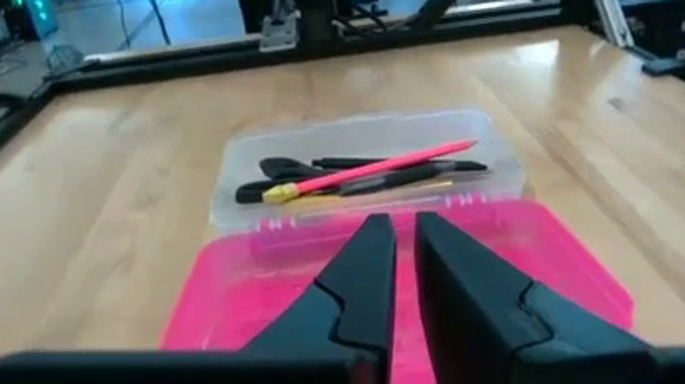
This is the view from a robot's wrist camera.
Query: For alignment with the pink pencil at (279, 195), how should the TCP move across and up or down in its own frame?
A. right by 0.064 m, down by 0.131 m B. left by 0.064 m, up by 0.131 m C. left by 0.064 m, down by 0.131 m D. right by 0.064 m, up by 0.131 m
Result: C
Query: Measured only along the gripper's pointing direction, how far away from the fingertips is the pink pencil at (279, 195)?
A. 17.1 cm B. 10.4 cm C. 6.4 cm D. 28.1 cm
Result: D
